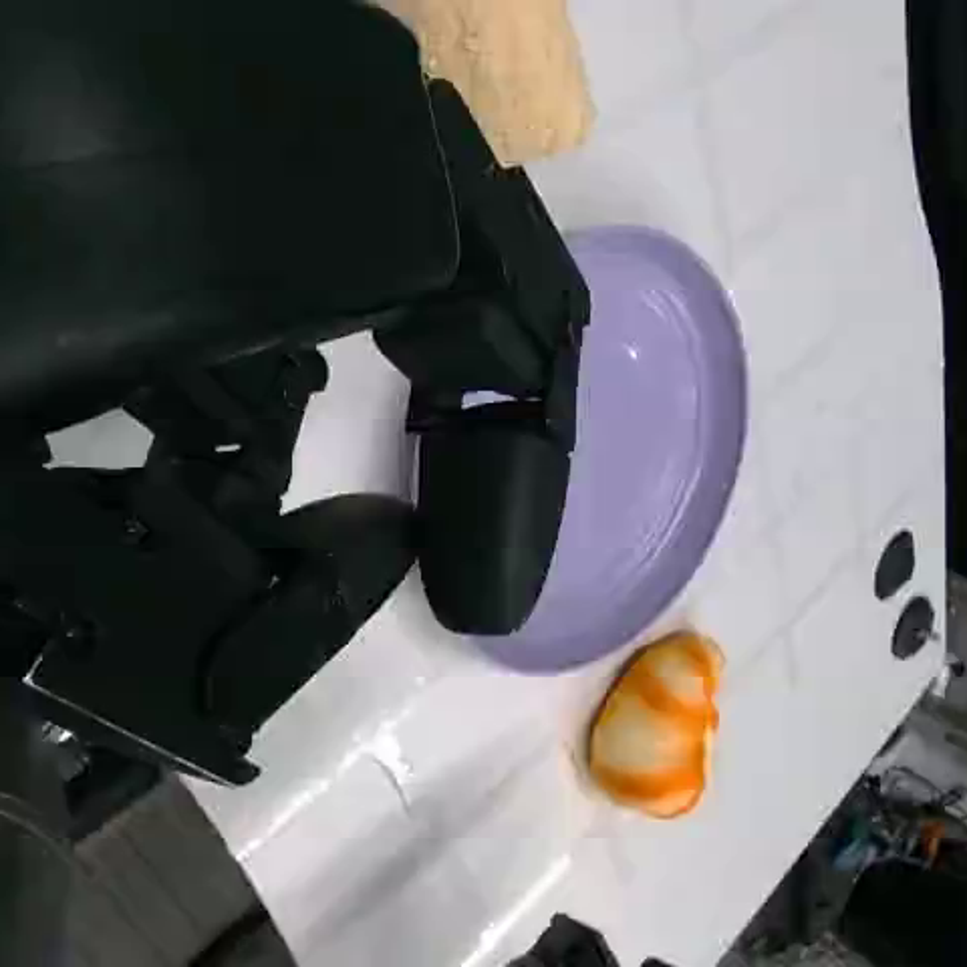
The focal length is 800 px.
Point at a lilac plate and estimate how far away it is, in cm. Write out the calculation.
Position in the image: (665, 381)
Opposite edges: (582, 663), (678, 243)
Size in the image = sqrt((678 - 582)^2 + (663 - 243)^2) = 431 px
True size ≈ 19.5 cm
Distance = focal length * true size / size in the image = 800 * 19.5 / 431 = 36.2 cm
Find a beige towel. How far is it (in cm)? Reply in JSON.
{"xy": [508, 51], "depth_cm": 22.7}
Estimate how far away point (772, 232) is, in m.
0.411
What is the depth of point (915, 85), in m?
0.686
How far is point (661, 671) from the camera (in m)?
0.422
